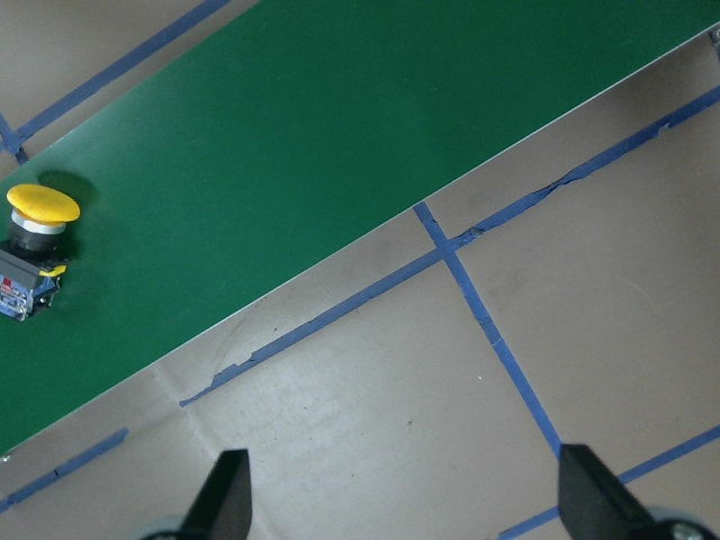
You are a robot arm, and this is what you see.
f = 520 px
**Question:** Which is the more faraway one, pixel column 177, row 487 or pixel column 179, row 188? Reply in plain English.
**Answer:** Comparing pixel column 179, row 188 and pixel column 177, row 487, the more distant object is pixel column 177, row 487.

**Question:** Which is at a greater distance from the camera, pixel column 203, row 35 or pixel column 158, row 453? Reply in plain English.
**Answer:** Out of pixel column 203, row 35 and pixel column 158, row 453, the one further from the camera is pixel column 158, row 453.

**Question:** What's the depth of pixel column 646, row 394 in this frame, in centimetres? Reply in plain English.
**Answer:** From the lens, pixel column 646, row 394 is about 41.9 centimetres away.

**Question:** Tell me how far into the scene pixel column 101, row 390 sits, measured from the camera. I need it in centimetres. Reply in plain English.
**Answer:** Pixel column 101, row 390 is at a depth of 35.2 centimetres.

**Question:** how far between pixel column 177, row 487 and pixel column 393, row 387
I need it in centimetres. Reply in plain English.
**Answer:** The actual distance between pixel column 177, row 487 and pixel column 393, row 387 is close to 20.7 centimetres.

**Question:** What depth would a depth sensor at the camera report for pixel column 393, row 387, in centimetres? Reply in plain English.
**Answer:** The range from the camera to pixel column 393, row 387 is 42.5 centimetres.

